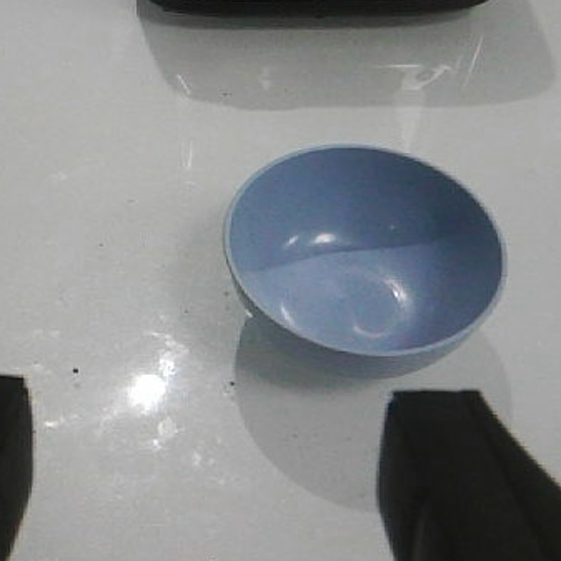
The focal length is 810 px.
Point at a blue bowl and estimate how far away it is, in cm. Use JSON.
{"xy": [365, 252], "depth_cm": 45.2}
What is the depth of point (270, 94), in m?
0.550
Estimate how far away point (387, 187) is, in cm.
44.4
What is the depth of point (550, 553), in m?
0.080
